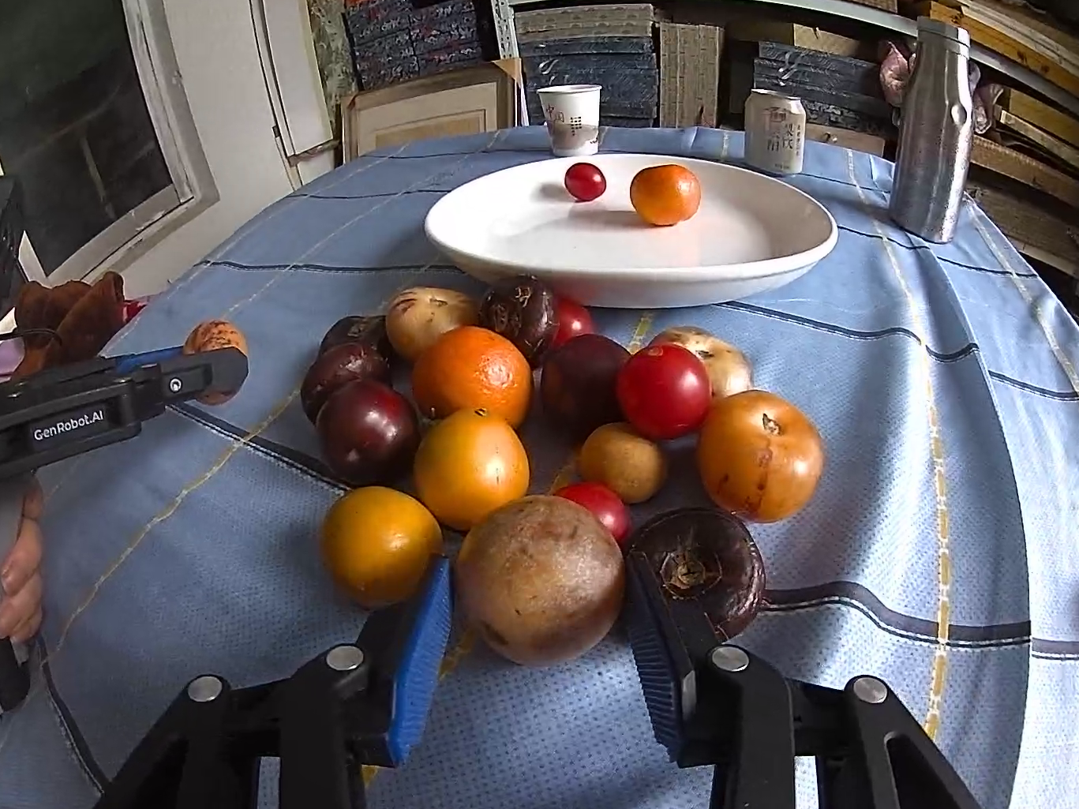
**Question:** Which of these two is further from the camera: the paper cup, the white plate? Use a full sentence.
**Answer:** For the paper cup versus the white plate, the deeper object is the paper cup.

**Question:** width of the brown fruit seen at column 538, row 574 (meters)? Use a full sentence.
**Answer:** A grasp on the brown fruit seen at column 538, row 574 requires a jaw opening of about 0.039 metres.

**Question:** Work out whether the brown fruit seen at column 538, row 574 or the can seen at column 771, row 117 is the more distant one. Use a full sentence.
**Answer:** Of the pair the brown fruit seen at column 538, row 574 and the can seen at column 771, row 117, the one farther out is the can.

